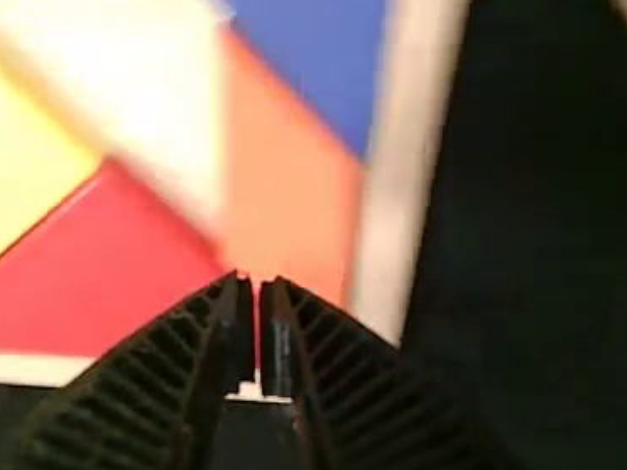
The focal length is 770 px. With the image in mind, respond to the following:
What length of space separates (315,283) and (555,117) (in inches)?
2.37

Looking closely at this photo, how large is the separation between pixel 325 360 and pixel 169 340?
0.023 metres

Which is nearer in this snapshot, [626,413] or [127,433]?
[127,433]

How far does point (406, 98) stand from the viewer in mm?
141

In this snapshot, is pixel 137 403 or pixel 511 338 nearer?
pixel 137 403

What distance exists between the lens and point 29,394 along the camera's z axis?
191mm

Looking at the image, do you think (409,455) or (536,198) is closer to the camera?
(409,455)

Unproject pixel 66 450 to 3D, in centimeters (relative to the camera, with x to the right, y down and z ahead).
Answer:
(-2.9, 2.5, 9.1)

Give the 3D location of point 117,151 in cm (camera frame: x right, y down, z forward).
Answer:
(-3.9, -1.6, 15.0)

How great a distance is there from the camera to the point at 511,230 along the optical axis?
0.516 feet

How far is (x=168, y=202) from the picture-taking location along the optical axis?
0.512 ft

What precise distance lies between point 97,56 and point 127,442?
76 millimetres

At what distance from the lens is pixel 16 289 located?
0.166 m

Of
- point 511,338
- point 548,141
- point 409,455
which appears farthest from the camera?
point 511,338

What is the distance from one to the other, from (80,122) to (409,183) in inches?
2.57

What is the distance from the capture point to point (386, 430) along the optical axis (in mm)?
96

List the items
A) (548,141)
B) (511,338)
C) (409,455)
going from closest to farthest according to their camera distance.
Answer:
(409,455) → (548,141) → (511,338)

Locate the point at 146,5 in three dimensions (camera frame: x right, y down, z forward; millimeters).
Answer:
(-30, -40, 133)

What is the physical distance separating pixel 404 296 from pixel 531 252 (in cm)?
2.8

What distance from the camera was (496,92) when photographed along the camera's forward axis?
0.140 m

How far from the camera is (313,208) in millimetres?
156

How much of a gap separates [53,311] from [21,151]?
0.039 metres

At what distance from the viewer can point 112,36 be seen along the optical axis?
137 mm
